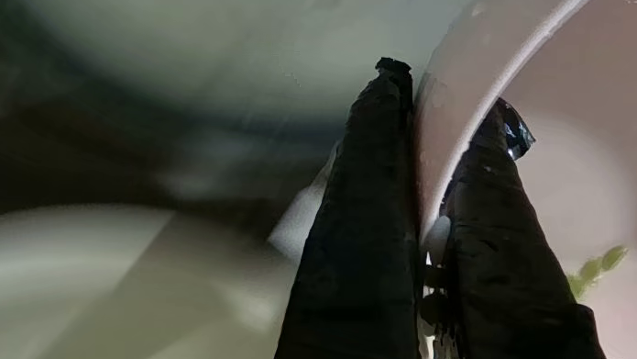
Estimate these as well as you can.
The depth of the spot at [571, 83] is 15.4 centimetres.
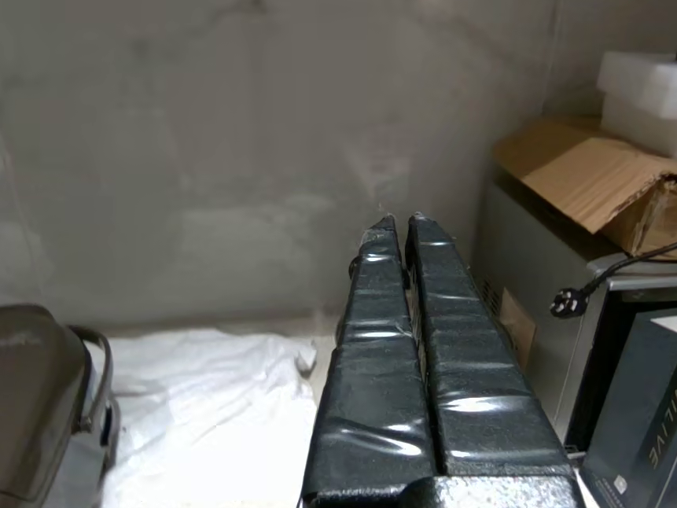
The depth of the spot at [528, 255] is 65.0 centimetres.
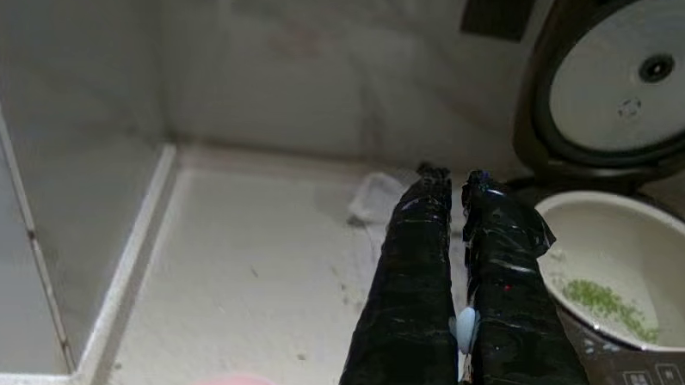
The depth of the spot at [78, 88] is 47.0 centimetres.
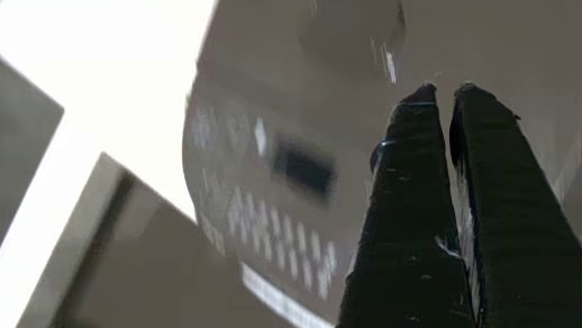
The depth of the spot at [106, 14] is 97.7 centimetres.
